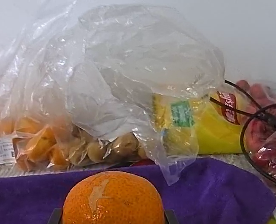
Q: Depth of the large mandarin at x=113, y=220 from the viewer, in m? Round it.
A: 0.09
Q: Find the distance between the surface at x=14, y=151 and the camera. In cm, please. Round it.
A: 31
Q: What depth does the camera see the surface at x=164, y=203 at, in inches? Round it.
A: 10
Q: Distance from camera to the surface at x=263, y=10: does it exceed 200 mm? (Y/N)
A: Y
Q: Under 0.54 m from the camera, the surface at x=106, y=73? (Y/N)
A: Y
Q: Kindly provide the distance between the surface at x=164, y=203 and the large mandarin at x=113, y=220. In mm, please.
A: 168
